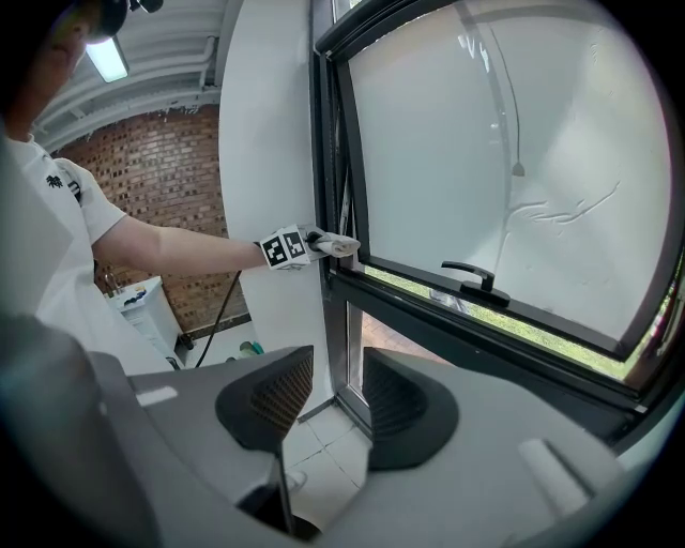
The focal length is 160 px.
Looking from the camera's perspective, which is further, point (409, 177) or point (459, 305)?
point (409, 177)

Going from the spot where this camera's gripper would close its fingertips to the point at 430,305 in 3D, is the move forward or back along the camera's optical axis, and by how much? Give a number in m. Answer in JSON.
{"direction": "forward", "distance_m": 0.179}

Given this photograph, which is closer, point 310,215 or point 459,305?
point 459,305

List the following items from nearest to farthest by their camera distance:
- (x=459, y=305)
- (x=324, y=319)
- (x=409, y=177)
1. (x=459, y=305)
2. (x=409, y=177)
3. (x=324, y=319)

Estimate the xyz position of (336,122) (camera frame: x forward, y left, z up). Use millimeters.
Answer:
(368, 7, 421)

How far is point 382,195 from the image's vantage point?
17.18 inches

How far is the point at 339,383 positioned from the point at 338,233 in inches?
32.61

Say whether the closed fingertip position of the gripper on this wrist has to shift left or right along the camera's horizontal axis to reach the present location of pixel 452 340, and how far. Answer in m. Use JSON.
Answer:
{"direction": "right", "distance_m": 0.213}

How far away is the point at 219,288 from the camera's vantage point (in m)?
1.36

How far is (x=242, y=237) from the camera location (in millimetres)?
406

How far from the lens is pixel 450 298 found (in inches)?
12.55

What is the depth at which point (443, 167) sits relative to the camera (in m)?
0.28

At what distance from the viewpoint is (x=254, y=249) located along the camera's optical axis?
1.102 feet

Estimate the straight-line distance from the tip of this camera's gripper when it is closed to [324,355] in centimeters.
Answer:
70.9

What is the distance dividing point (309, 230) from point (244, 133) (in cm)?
32.5

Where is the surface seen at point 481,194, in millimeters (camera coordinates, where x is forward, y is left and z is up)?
(243, -281, 150)

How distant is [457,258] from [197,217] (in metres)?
1.78

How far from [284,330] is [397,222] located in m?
0.53

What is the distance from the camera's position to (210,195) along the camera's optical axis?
45.38 inches

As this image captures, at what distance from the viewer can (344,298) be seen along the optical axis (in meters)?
0.50

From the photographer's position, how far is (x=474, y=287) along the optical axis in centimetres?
28.0

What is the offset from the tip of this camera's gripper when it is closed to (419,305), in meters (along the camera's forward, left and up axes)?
(0.193, -0.166, -0.018)

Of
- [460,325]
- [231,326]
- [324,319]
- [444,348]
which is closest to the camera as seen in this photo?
[460,325]

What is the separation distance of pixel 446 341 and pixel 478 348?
6.0cm

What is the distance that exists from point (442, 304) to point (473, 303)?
0.08 meters

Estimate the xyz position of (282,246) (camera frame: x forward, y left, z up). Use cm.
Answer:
(29.6, 10.9, 4.4)

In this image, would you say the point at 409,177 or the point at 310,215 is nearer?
the point at 409,177
